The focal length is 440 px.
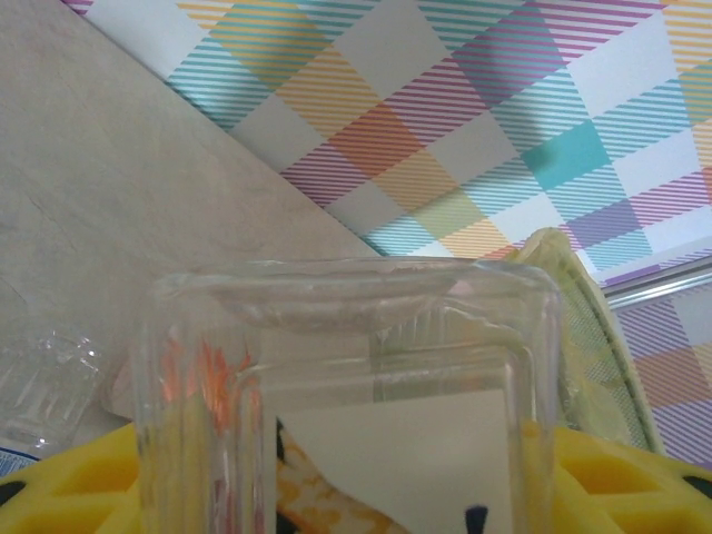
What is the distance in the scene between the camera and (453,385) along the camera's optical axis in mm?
61

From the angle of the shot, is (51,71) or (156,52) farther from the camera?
(156,52)

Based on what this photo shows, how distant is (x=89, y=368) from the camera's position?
314 millimetres

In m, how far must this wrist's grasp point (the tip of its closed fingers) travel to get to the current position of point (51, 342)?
0.295

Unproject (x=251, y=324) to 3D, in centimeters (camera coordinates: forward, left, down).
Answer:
(6.3, 1.4, 0.8)

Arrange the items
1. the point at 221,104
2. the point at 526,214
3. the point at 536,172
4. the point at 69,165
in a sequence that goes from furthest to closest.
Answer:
the point at 526,214 → the point at 536,172 → the point at 221,104 → the point at 69,165

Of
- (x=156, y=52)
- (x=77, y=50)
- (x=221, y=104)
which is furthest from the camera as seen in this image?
(x=221, y=104)

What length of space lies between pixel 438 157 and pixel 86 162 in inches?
15.51

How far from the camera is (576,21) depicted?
418 millimetres

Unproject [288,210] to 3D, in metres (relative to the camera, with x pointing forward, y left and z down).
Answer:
(0.562, 0.078, -0.074)

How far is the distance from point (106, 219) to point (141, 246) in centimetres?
3.5

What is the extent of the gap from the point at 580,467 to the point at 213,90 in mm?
512

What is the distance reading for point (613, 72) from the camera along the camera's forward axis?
18.13 inches

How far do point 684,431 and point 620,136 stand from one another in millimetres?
486

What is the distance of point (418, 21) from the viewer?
1.381ft

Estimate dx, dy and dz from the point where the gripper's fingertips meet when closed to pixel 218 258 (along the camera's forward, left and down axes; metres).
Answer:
(0.351, 0.134, -0.045)

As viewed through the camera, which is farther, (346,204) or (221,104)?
(346,204)

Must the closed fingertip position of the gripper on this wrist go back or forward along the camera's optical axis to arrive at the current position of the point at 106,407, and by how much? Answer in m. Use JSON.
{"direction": "forward", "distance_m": 0.221}

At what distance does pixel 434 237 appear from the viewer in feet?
2.298

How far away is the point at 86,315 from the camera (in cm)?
32.5

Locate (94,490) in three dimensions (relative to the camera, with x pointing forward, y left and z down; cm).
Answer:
(6.3, 3.7, 3.2)

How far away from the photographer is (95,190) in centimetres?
36.5

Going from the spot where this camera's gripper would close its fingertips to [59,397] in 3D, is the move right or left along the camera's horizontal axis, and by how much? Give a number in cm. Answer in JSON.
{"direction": "left", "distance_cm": 19.8}

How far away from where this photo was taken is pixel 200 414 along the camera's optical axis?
60 millimetres

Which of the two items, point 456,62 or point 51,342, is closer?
point 51,342

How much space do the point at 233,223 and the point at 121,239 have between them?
0.129 meters

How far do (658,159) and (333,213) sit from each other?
43.7 cm
